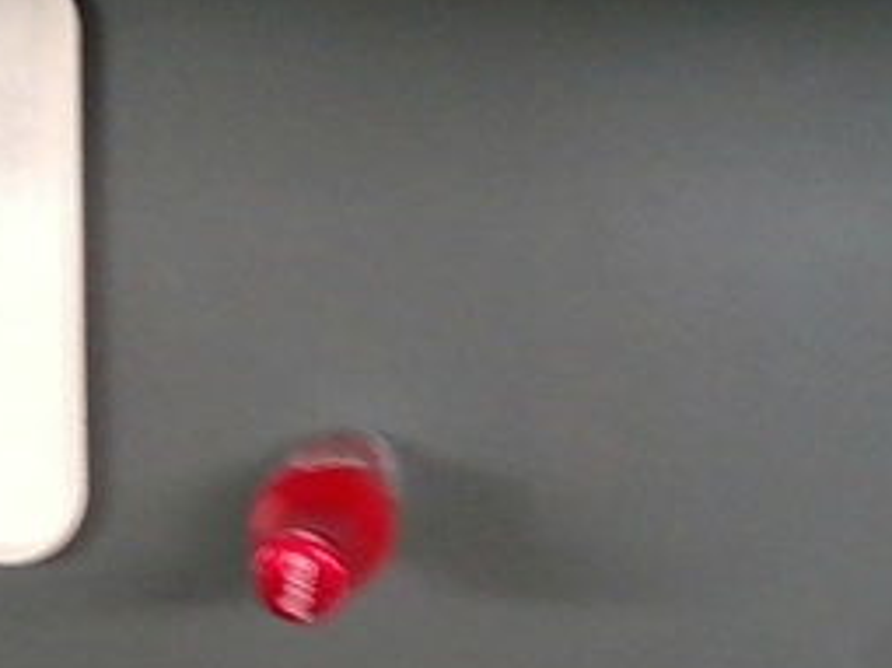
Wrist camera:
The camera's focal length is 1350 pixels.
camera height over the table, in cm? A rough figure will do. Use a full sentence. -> The lens's height over the table is 59 centimetres.
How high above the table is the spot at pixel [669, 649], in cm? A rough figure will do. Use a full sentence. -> Measured up from the table, the spot at pixel [669, 649] is at 0 centimetres.
